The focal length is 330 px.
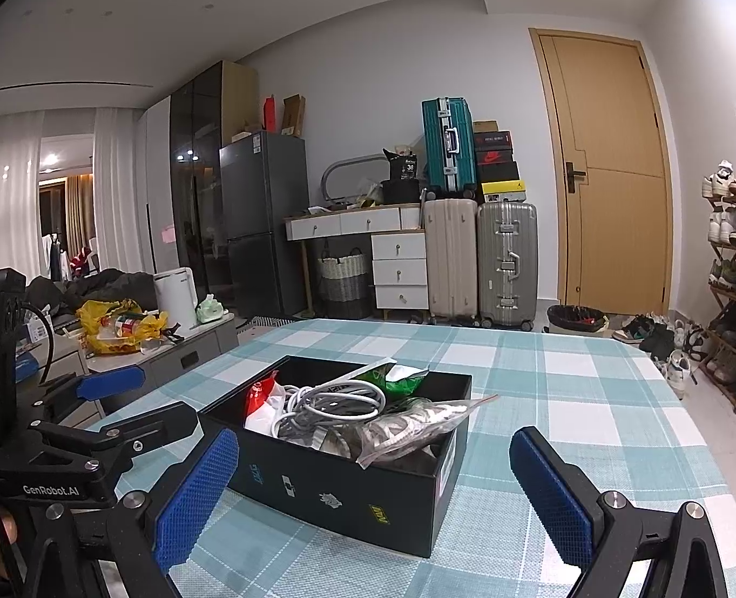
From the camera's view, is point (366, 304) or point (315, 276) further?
point (315, 276)

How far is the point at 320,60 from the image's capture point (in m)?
2.314

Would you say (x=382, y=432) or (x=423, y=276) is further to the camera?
(x=423, y=276)

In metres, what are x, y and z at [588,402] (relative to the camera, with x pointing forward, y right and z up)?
(0.297, 0.246, -0.109)

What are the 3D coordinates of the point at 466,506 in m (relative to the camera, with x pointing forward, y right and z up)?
(0.194, 0.070, -0.145)

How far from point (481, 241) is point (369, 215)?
2.296 feet

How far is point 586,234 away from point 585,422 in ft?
7.132

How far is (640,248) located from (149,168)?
4451 millimetres

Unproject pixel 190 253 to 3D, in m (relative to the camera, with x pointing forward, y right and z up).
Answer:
(2.888, -1.717, 0.486)

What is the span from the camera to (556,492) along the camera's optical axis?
6.6 cm

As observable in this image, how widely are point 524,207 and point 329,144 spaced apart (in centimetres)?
160.9

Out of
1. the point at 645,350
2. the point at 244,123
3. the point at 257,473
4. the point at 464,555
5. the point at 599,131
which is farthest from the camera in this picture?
the point at 244,123

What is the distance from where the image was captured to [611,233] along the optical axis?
1827 millimetres

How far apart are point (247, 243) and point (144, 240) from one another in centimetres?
161.1

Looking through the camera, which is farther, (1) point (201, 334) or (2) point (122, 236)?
(2) point (122, 236)

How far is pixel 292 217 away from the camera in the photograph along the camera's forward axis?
7.469ft

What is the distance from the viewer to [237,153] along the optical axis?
2.263 m

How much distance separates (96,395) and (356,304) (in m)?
2.071

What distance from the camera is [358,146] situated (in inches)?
94.07

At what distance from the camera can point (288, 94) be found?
250.2 centimetres

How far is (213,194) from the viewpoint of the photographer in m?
2.560

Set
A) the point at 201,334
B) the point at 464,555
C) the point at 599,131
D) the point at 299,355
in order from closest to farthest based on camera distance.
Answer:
the point at 464,555
the point at 299,355
the point at 201,334
the point at 599,131

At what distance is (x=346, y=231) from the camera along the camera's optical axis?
6.935 feet
